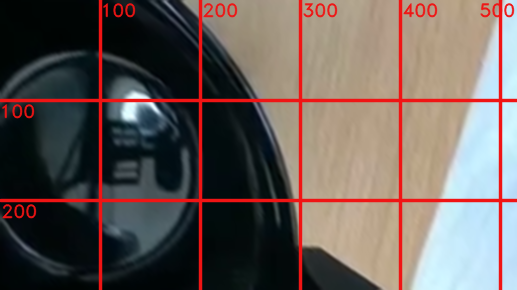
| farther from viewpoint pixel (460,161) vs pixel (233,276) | Pixel (460,161). |
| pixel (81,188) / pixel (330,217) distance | 78 mm. |
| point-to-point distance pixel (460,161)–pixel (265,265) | 274 mm. |
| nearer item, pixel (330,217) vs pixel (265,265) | Pixel (265,265). |
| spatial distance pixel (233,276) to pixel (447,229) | 291 mm. |
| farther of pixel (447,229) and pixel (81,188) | Pixel (447,229). |
